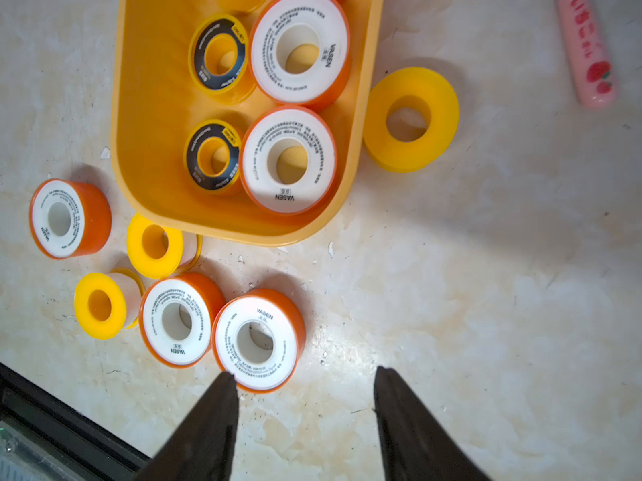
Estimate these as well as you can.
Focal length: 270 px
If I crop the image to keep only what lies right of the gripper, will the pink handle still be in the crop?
Yes.

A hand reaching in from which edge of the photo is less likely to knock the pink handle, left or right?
Left.

